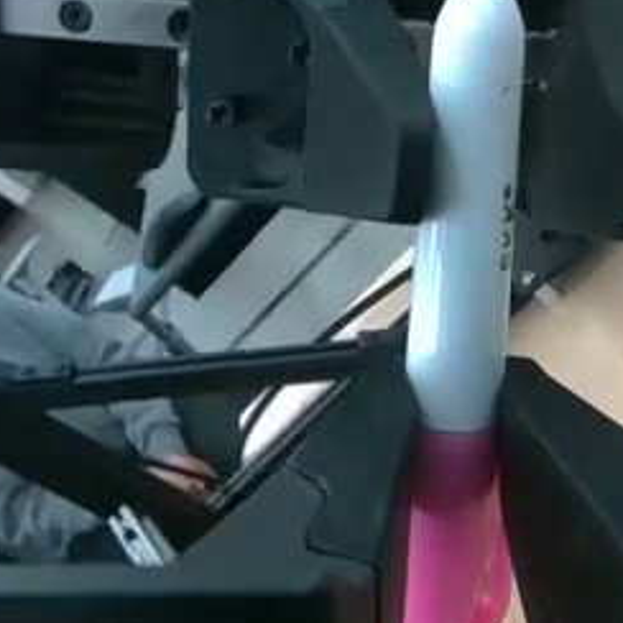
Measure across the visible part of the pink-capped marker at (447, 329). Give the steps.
True size ≈ 1.1 cm
Edge pixels: (410, 329), (507, 331)
Apparent size = √((507 − 410)² + (331 − 329)²) = 97 px
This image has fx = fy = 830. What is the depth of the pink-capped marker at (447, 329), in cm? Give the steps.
Distance = focal length × true size ÷ apparent size = 830 × 1.1 ÷ 97 = 9.4 cm
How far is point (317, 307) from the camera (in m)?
2.923
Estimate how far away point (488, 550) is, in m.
0.100
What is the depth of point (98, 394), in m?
0.532
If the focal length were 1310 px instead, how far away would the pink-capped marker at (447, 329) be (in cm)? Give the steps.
Distance = focal length × true size ÷ apparent size = 1310 × 1.1 ÷ 97 = 14.9 cm
